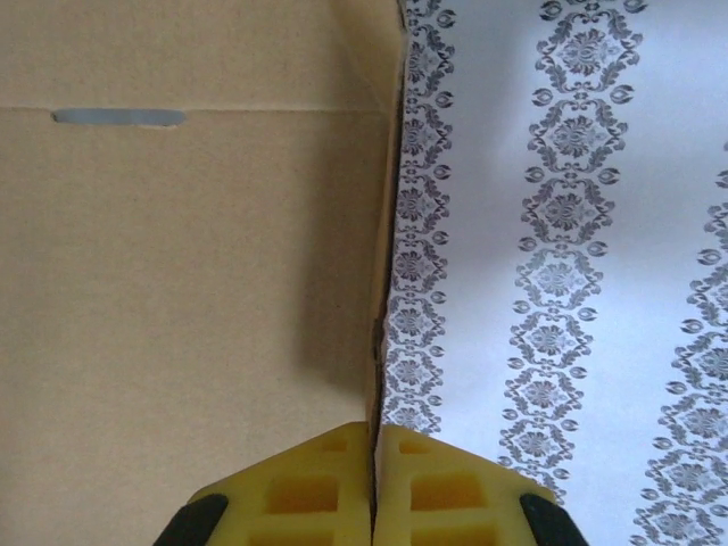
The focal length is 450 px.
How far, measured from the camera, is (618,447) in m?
0.421

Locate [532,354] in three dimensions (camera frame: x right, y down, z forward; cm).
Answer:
(15.9, 7.2, 42.1)

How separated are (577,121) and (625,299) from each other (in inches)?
6.06

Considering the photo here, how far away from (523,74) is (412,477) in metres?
0.355

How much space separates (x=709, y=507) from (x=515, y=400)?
0.193m

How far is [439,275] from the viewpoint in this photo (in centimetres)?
42.7

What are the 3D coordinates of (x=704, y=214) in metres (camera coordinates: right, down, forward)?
(0.258, -0.048, 0.336)

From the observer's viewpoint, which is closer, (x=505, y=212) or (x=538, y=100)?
(x=538, y=100)

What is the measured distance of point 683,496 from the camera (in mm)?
415

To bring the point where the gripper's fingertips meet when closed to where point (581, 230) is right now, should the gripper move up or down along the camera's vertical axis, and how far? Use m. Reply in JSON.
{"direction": "up", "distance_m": 0.075}

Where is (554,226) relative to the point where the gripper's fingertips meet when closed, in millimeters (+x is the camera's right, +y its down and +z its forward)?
(160, -78, 283)

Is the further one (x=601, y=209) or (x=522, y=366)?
(x=522, y=366)

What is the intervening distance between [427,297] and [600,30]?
0.840 feet

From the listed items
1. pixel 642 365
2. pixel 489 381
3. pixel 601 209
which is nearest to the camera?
pixel 601 209

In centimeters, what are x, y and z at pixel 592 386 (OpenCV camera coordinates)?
(21.1, 10.0, 41.1)

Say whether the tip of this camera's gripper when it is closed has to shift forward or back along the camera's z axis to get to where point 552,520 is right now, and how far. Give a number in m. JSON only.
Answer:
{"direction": "back", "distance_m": 0.033}

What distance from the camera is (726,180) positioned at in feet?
1.063

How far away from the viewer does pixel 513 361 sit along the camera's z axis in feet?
1.412

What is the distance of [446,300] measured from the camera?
43.4 cm

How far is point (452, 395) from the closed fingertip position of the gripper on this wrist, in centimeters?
39.4

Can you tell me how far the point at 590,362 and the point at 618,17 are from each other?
0.278 metres

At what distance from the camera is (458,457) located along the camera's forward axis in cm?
7.3

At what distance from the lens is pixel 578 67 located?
1.093 feet

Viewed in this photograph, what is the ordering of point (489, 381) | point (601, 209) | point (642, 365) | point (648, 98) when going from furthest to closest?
point (489, 381) > point (642, 365) > point (601, 209) > point (648, 98)

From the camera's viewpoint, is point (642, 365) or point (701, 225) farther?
point (642, 365)

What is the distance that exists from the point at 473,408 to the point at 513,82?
1.020ft

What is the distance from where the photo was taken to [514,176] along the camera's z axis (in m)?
0.375
